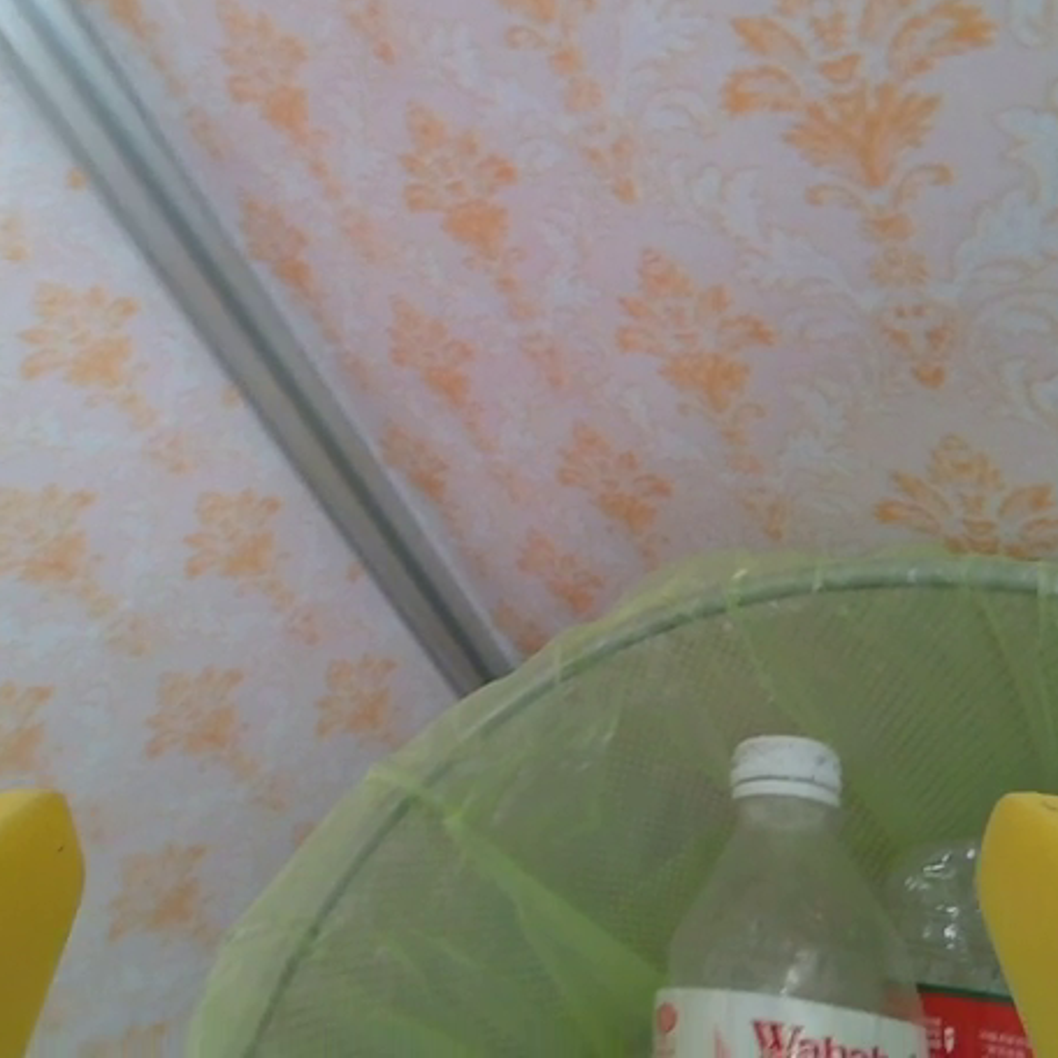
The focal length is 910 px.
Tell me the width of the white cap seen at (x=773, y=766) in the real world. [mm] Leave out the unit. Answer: 17
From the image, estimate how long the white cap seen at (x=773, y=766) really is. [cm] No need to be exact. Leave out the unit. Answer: 3
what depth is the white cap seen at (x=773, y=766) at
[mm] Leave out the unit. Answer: 265
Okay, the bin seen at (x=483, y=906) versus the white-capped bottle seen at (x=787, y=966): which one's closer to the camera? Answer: white-capped bottle
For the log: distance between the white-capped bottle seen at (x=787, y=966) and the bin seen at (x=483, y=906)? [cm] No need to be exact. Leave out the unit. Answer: 9
